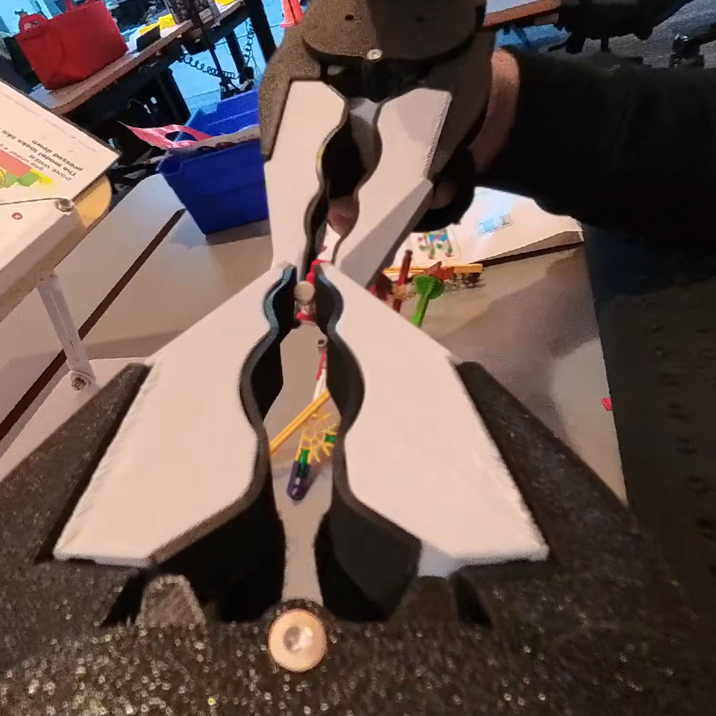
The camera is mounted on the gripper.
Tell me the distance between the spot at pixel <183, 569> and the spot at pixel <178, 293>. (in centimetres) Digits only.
52.1
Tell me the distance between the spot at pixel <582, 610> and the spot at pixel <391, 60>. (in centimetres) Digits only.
19.4
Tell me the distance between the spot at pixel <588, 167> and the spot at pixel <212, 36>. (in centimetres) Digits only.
335.3
